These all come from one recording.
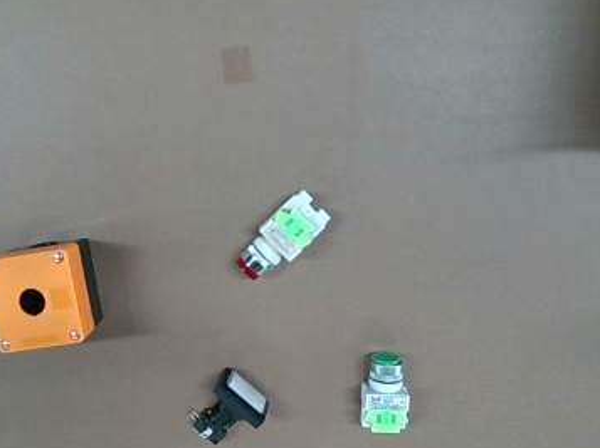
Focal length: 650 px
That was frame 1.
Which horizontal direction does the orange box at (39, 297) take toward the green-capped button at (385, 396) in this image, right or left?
right
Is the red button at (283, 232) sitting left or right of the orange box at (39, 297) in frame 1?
right
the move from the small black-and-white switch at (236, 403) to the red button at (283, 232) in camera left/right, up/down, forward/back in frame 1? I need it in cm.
right 3.8 cm, then up 14.5 cm, then back 2.0 cm
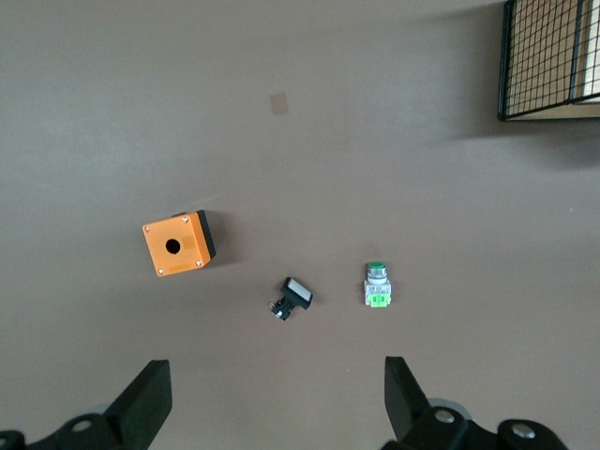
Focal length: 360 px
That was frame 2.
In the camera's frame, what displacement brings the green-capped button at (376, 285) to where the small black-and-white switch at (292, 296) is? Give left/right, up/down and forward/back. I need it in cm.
left 12.4 cm, then down 1.8 cm, then forward 0.5 cm
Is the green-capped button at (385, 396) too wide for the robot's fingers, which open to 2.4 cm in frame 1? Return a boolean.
true
